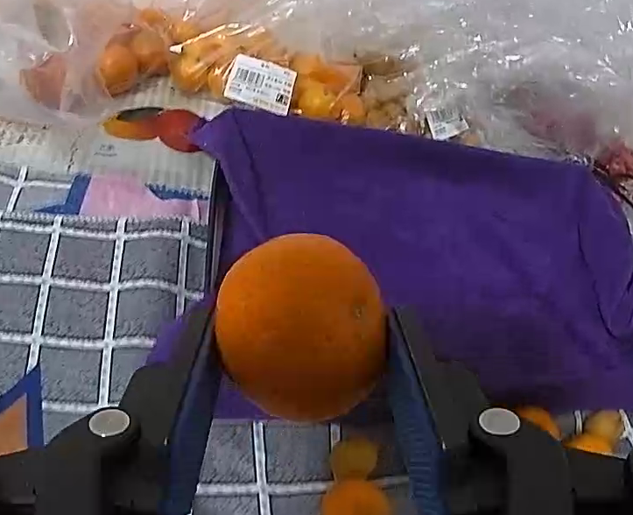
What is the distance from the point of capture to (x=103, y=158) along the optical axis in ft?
1.174

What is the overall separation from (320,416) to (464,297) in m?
0.267

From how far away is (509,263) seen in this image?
0.388m

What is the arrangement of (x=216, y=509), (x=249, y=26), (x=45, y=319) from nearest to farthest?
(x=216, y=509)
(x=45, y=319)
(x=249, y=26)

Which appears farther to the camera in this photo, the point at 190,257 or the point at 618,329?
the point at 618,329

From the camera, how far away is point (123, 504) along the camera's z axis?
6.9 cm

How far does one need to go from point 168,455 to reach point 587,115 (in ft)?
1.479

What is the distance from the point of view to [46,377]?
0.257 meters

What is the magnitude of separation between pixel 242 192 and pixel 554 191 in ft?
0.882

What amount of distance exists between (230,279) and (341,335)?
26 millimetres

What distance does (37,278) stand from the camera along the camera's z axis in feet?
0.948

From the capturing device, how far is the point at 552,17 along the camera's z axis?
0.365 meters

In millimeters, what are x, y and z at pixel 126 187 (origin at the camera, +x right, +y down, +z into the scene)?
(-128, -45, 347)

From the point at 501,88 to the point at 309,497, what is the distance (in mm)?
338

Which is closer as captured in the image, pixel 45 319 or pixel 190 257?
pixel 45 319

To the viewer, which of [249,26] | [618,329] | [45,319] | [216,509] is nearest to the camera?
[216,509]

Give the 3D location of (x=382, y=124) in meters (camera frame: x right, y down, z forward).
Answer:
(0.054, -0.107, 0.427)

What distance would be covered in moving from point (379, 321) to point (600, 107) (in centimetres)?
39.5

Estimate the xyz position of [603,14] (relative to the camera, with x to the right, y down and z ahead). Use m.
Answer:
(0.212, -0.169, 0.322)

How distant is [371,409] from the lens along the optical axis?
0.919 feet

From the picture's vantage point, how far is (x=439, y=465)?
77 mm

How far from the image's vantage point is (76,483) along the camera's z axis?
0.066m
